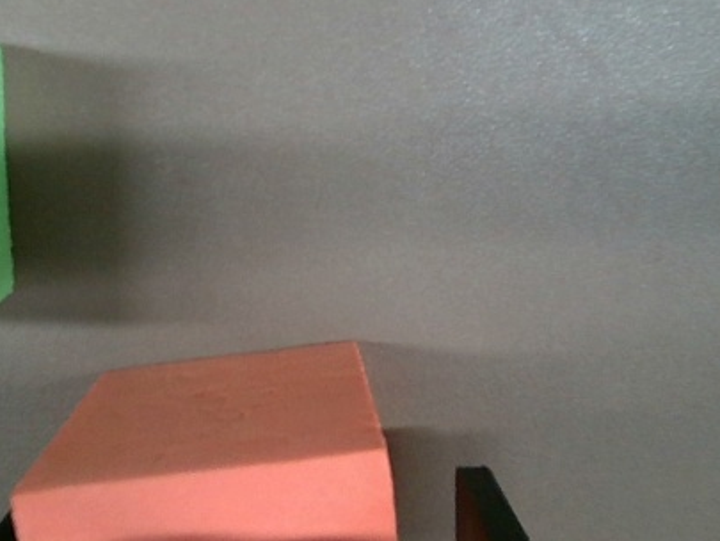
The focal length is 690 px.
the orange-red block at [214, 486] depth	0.110 m
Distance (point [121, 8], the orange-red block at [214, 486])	0.105 m
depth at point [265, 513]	0.110 m
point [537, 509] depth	0.181 m
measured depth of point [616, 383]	0.176 m
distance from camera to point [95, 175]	0.156 m
